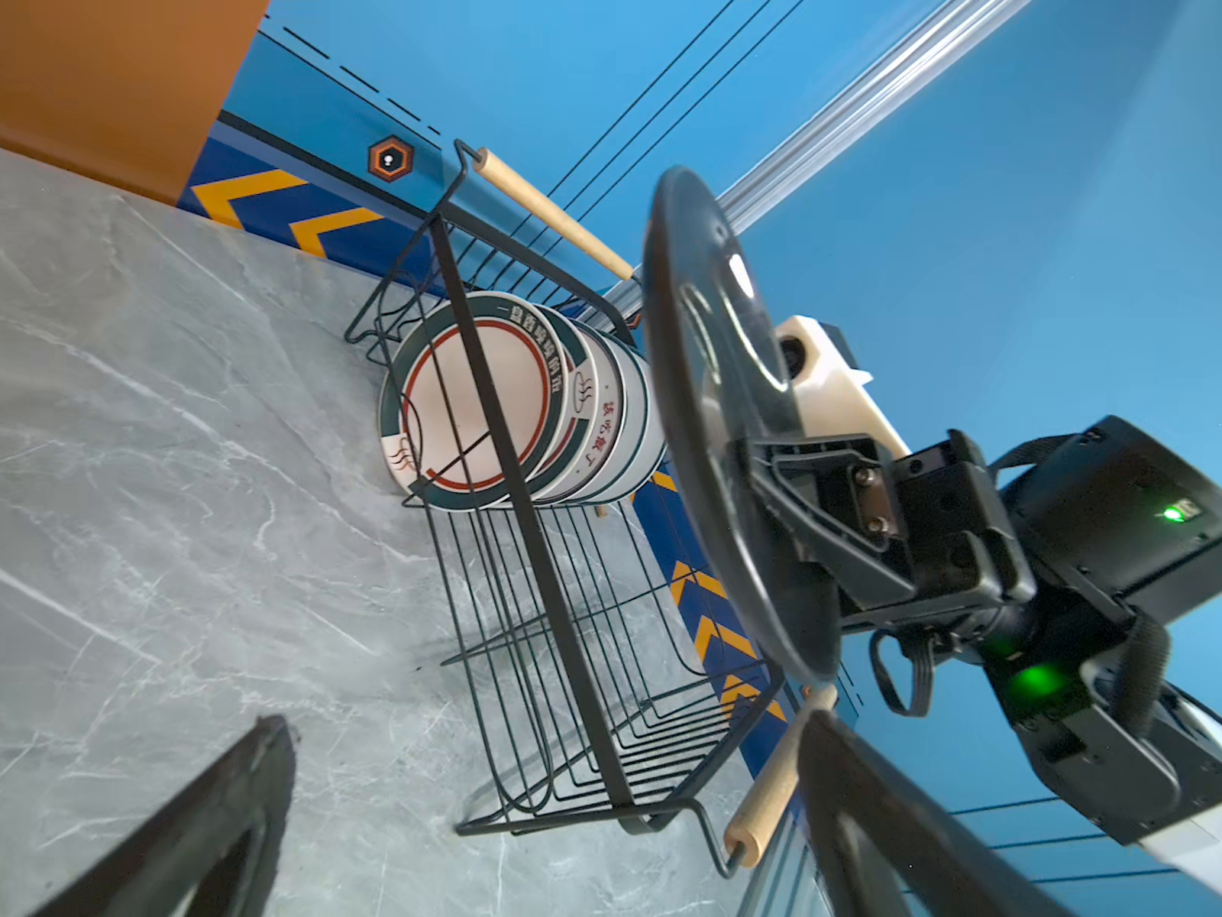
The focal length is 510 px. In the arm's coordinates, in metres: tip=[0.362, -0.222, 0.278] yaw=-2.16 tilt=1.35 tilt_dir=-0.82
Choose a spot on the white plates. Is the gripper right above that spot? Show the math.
White plates: at (454, 398)
Going straight down, the gripper lands at: (100, 899)
Offset right in the picture ≈ 0.078 m
Offset up in the picture ≈ 0.318 m
Picture right, in the arm's axes = (cos(yaw), sin(yaw)) = (cos(-2.16), sin(-2.16)) = (-0.556, -0.831)
Picture up, in the arm's axes = (-sin(yaw), cos(yaw)) = (0.831, -0.556)
Move = offset right * picture right + offset up * picture up = 0.078 * (-0.556, -0.831) + 0.318 * (0.831, -0.556) = (0.221, -0.242) m
New position = tip + move = (0.362, -0.222) + (0.221, -0.242) = (0.583, -0.464) m
Distance to move = sqrt(0.221^2 + (-0.242)^2) = 0.328 m
Lined up (within 0.02 m)? 0.328 >= 0.02, so no
